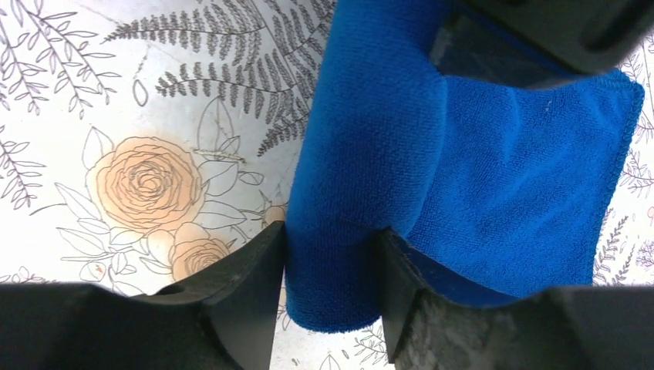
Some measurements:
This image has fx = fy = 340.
Operator: Taking depth into account, what's the distance between point <361, 342> and point <275, 195>, in centimeters? Tell me briefly.
Robot: The straight-line distance between point <361, 342> and point <275, 195> is 10 centimetres.
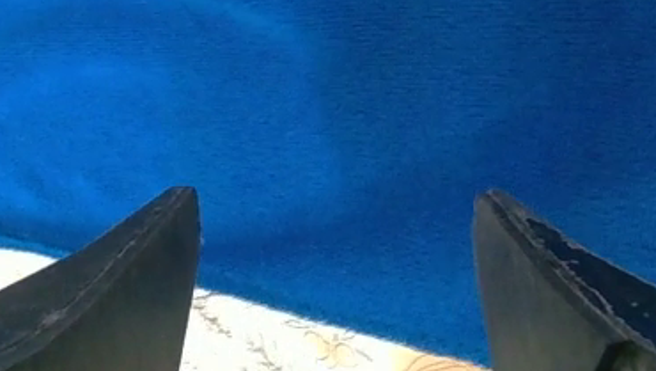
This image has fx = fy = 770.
Operator: Taking depth into account, what's the distance between point <185, 75> and point <327, 238>, in centimeters? Tell me briefly.
Robot: The straight-line distance between point <185, 75> and point <327, 238> is 6 centimetres.
